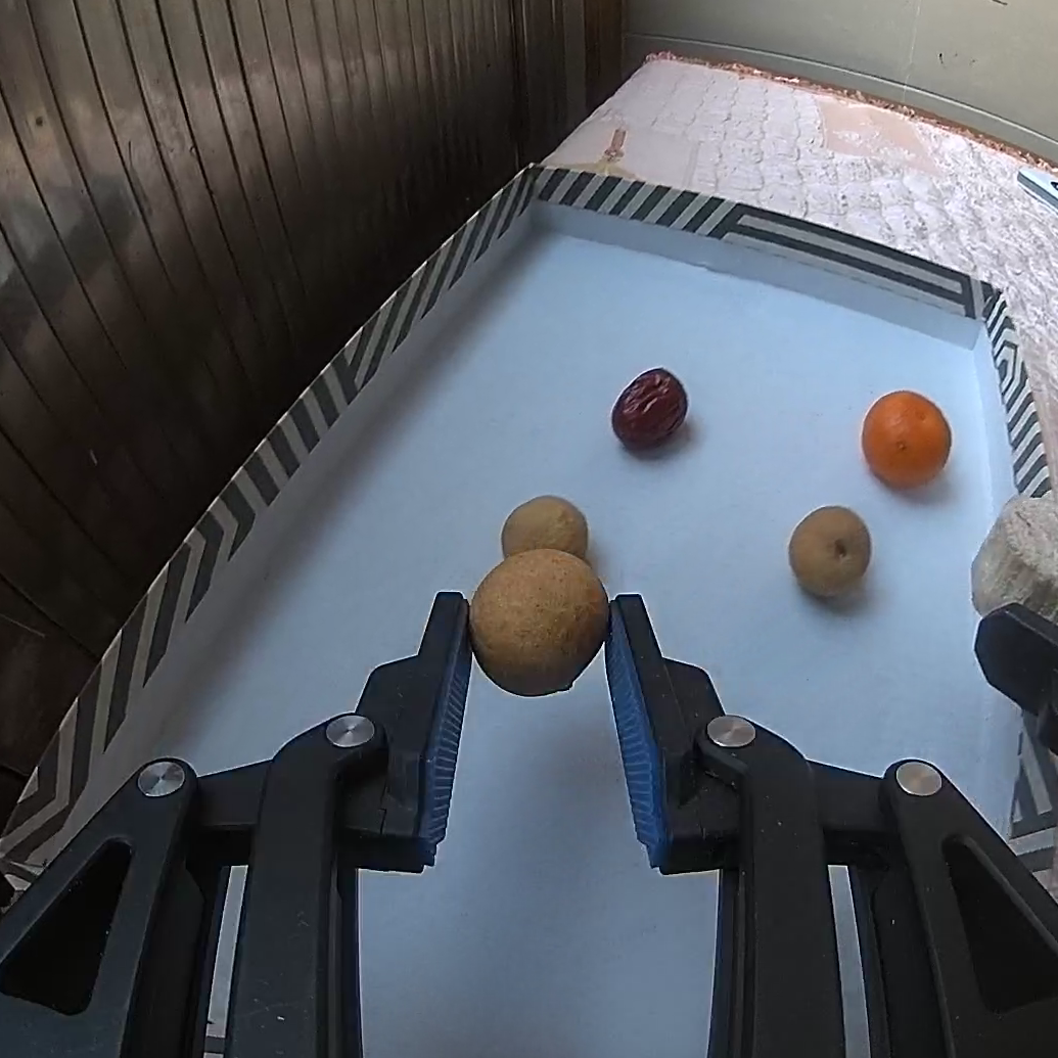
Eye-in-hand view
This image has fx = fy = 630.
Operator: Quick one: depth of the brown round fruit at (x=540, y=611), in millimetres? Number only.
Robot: 108
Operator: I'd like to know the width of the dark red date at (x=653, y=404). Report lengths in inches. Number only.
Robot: 1.1
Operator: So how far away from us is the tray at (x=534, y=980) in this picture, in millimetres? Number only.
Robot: 107
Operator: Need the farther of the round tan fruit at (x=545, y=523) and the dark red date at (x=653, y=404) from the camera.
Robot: dark red date
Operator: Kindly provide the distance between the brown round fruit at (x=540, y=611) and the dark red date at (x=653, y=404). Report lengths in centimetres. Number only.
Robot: 10.1
